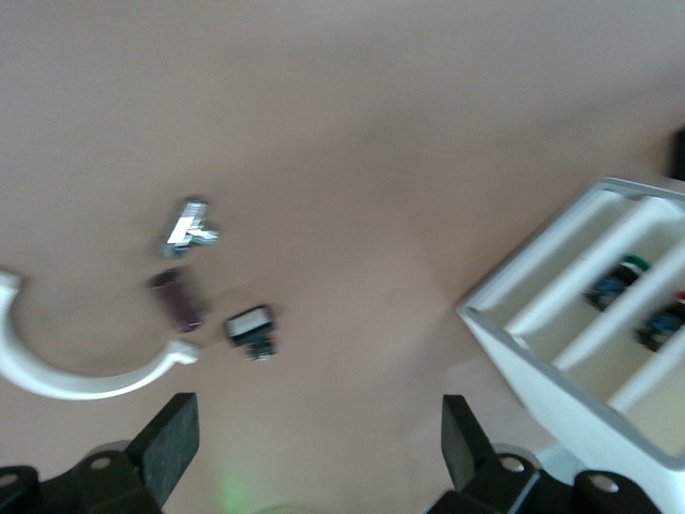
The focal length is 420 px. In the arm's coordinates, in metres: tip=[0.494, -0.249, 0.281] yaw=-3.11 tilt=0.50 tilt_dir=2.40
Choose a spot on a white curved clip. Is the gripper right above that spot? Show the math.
White curved clip: at (23, 368)
Spot straight below the gripper: (228, 213)
Error right in the image ≈ -0.207 m
Error up in the image ≈ -0.120 m
Image right, in the arm's axes = (cos(yaw), sin(yaw)) = (cos(-3.11), sin(-3.11)) = (-1.000, -0.032)
Image up, in the arm's axes = (-sin(yaw), cos(yaw)) = (0.032, -1.000)
Move = error right * image right + error up * image up = -0.207 * (-1.000, -0.032) + (-0.120) * (0.032, -1.000) = (0.203, 0.127) m
Goal = tip + move = (0.494, -0.249) + (0.203, 0.127) = (0.697, -0.122) m
Distance to move = sqrt(0.203^2 + 0.127^2) = 0.239 m
Lined up (within 0.02 m)? 0.239 >= 0.02, so no
